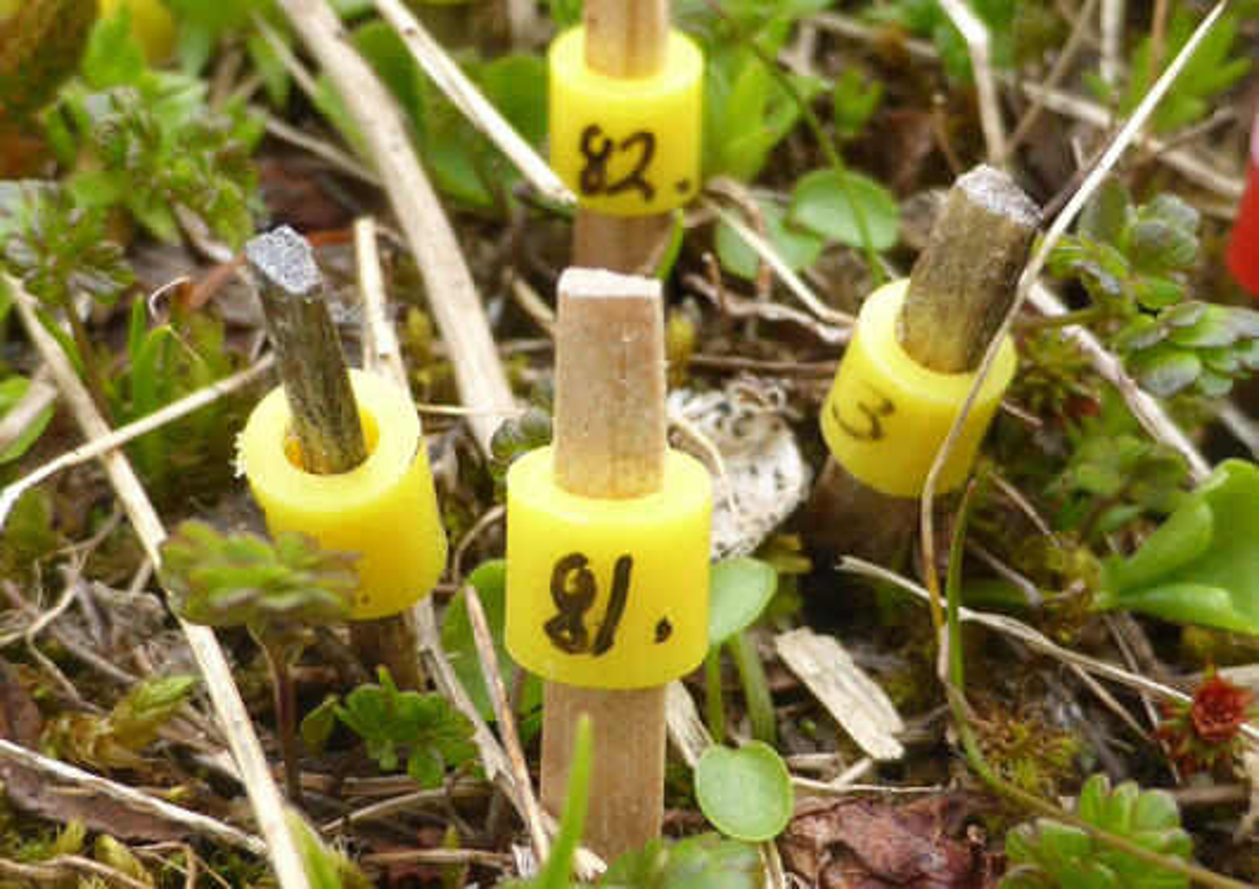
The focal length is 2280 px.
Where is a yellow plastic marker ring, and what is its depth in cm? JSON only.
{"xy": [356, 496], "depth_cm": 12.3}
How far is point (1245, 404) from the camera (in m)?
0.169
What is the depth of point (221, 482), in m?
0.158
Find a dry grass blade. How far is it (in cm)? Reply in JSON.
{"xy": [506, 721], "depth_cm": 13.3}
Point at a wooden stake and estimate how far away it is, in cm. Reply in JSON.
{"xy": [608, 468], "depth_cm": 11.9}
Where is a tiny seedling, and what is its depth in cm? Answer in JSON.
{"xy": [259, 600], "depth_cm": 11.5}
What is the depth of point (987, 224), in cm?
12.9
